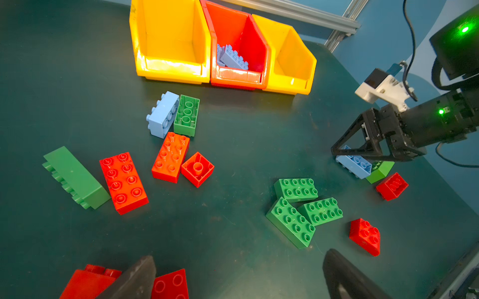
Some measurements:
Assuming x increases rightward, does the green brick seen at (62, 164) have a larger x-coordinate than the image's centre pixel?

No

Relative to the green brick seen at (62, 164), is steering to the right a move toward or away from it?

Away from

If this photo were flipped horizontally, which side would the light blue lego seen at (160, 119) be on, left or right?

Right

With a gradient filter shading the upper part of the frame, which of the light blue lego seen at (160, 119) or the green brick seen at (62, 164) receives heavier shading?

The light blue lego

